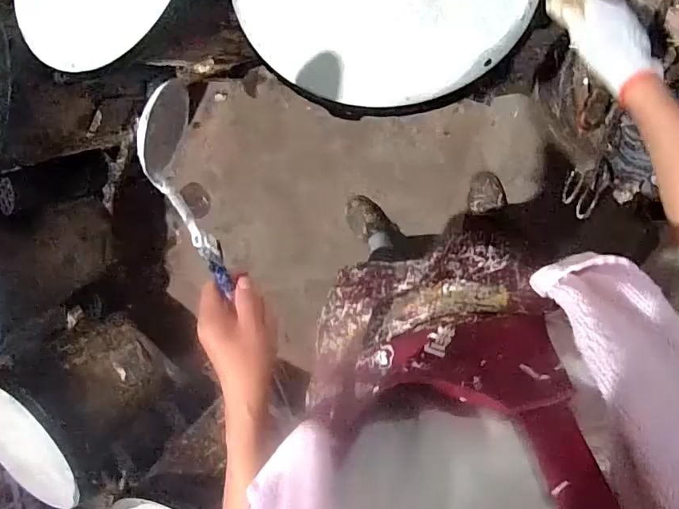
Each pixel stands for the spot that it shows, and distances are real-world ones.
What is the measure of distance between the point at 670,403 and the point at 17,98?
1.00m

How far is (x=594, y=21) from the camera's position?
0.43 metres

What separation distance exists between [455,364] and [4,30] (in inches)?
36.07

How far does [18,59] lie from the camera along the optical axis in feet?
2.34

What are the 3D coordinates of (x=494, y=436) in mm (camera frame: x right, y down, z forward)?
(86, 104, 256)

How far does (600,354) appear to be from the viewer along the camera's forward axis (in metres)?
0.23

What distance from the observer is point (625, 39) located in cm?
41.0

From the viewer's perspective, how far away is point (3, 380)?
107.6 centimetres

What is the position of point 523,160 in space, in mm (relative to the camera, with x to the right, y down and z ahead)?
(499, -253, 1264)

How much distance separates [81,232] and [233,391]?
3.144 feet

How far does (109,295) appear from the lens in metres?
1.48

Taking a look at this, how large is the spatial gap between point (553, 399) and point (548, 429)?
2.7 cm

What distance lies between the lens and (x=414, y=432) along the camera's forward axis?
0.961 feet

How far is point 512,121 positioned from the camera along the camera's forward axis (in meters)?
1.24

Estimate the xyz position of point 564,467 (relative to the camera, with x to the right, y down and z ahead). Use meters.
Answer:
(0.106, 0.105, 0.205)

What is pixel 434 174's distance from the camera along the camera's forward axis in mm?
1328
